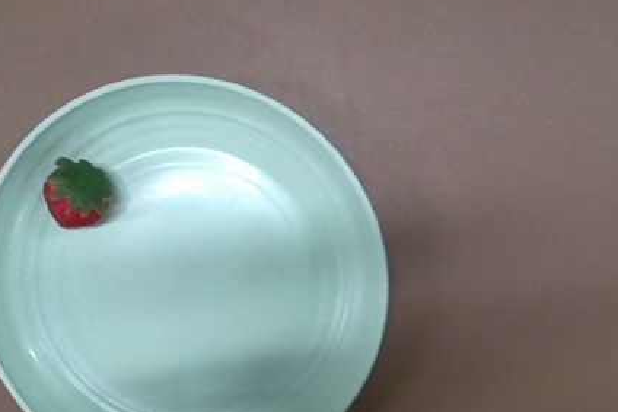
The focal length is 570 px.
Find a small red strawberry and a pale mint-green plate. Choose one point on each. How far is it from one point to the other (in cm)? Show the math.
Small red strawberry: pixel (76, 189), depth ≈ 26.0 cm
Pale mint-green plate: pixel (190, 337), depth ≈ 29.0 cm
Gap across the image ≈ 8.6 cm
Depth gap = 29.0 − 26.0 = 3.0 cm
Total distance = √(gap across the image² + depth gap²) = √(8.6² + 3.0²) = 9.1 cm
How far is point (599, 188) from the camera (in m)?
0.279
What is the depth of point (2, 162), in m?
0.289
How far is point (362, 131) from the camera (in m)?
0.280
